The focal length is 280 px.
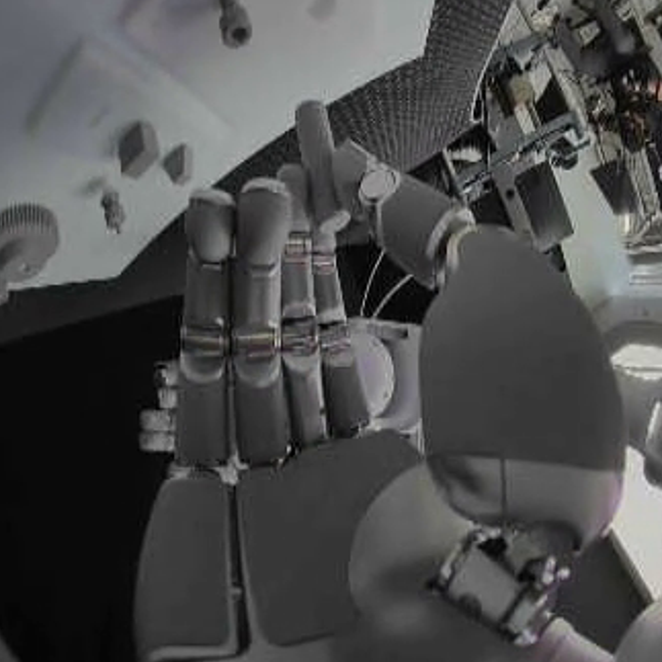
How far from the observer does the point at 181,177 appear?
0.156m

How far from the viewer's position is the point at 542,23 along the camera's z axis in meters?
1.085

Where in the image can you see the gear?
(19, 232)

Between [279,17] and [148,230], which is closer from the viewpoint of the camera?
[279,17]

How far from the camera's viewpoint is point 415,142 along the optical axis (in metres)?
0.402

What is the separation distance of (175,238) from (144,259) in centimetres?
4.5

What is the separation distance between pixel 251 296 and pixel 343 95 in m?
0.192

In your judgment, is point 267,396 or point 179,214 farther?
point 179,214

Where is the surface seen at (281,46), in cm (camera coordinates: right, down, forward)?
(-3.4, -12.6, 12.0)

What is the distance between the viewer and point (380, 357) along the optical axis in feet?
0.960

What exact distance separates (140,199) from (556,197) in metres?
1.416

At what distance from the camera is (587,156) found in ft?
5.591

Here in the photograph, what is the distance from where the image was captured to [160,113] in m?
0.122

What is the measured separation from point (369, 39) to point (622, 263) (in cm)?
355.9

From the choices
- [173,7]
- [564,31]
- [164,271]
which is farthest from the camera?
[564,31]

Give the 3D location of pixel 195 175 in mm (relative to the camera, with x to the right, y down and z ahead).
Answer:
(-116, -98, 201)

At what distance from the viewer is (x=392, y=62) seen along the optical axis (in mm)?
178

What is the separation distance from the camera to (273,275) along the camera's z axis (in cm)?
9.1
